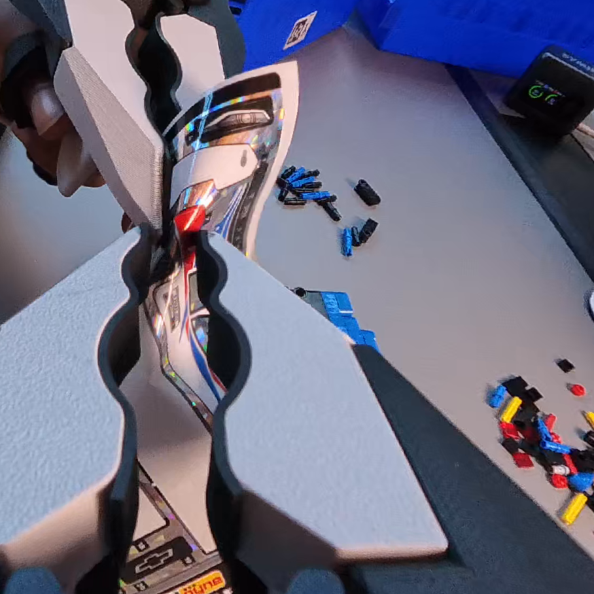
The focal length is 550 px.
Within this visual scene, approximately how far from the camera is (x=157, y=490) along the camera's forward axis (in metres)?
0.24

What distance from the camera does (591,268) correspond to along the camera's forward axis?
1.657 feet

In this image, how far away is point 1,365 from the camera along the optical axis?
0.08m

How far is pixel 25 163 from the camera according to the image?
1.078ft

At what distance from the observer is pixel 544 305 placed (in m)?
0.45

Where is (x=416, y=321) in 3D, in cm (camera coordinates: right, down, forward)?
(7.3, 1.5, 38.5)

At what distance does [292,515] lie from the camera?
2.70 inches

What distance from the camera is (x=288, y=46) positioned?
1.720 ft

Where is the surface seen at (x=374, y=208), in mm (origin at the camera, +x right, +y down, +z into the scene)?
(54, -69, 444)

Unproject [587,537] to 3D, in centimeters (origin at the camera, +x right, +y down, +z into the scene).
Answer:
(14.6, 12.6, 33.3)

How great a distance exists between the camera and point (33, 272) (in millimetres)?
284

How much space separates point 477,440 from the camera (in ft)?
1.13
